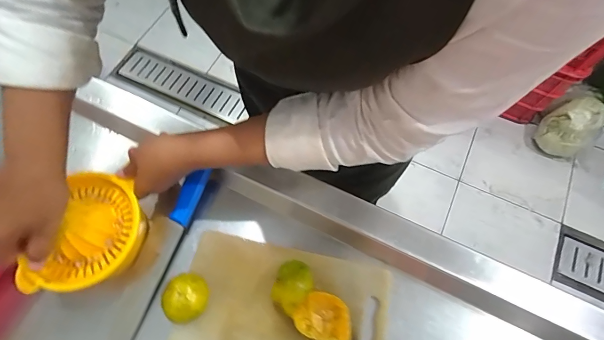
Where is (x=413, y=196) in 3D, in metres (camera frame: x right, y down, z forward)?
(0.492, 0.118, 1.493)

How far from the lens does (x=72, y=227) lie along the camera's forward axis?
1.205 feet

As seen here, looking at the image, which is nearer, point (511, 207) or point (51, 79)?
point (51, 79)

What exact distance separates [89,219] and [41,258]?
58 mm

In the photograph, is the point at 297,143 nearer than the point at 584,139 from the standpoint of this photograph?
Yes

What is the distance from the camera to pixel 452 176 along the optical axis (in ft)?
4.885

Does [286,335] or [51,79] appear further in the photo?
[286,335]

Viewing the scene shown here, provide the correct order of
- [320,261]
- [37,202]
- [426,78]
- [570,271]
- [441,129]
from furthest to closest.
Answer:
[570,271]
[320,261]
[37,202]
[441,129]
[426,78]

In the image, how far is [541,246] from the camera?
54.75 inches

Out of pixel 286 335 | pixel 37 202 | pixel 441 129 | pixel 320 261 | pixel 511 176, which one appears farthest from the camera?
pixel 511 176

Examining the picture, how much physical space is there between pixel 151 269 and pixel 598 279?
1.697 m

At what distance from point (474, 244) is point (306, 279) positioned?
1161mm

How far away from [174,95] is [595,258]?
1.980 meters

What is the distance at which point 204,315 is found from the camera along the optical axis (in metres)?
0.397

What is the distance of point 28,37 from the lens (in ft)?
0.957

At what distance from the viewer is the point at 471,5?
0.178m

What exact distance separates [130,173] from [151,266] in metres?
0.118

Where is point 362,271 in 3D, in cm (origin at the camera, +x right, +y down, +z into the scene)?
(7.8, 13.1, 43.5)

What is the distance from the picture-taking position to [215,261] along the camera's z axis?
42.4cm

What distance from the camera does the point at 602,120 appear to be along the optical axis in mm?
1402

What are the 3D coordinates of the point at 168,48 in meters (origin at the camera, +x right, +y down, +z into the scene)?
(-0.674, -0.614, 1.704)

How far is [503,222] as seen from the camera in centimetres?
143.7

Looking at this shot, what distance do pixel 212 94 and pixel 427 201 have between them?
111.4 cm
